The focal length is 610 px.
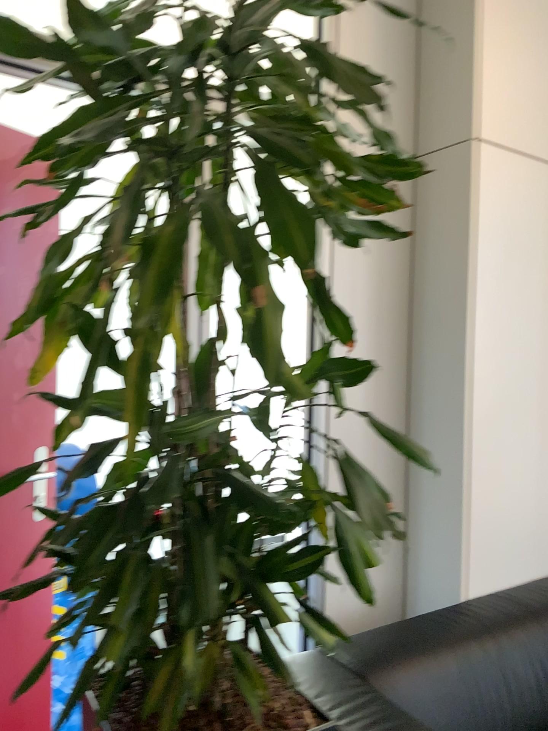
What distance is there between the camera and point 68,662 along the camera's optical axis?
206 centimetres

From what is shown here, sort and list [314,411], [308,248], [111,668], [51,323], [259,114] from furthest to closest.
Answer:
[314,411]
[51,323]
[111,668]
[259,114]
[308,248]

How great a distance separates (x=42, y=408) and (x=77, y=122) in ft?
4.10

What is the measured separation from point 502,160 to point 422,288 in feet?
1.65

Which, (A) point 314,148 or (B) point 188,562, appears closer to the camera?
(A) point 314,148

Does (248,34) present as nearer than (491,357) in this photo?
Yes

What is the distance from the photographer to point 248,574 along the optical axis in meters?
1.08

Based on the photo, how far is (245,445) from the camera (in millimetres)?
1298

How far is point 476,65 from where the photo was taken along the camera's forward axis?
199cm

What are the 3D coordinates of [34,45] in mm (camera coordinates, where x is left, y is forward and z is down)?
(400, 1010, -527)

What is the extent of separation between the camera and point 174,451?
1.16 m

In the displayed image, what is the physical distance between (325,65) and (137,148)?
34cm

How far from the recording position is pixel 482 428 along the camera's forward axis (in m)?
2.03

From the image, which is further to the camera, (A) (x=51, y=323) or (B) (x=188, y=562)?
(A) (x=51, y=323)

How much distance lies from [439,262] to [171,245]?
1.44 meters

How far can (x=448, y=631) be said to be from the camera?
1711 mm

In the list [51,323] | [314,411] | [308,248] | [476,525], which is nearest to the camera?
[308,248]

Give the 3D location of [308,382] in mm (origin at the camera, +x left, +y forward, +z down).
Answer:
(-55, 1003, 32)

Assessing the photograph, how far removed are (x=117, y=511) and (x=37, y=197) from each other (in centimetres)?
142

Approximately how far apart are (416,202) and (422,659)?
145 cm

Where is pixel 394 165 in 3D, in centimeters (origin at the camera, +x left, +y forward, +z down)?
(-21, 109, -36)

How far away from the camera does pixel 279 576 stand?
3.50 ft

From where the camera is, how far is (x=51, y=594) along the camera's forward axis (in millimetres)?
1928
